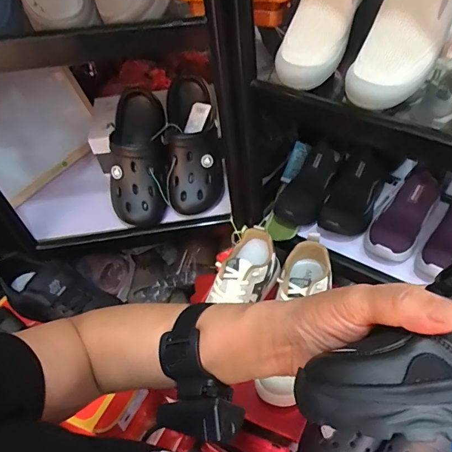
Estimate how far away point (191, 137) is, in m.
0.74
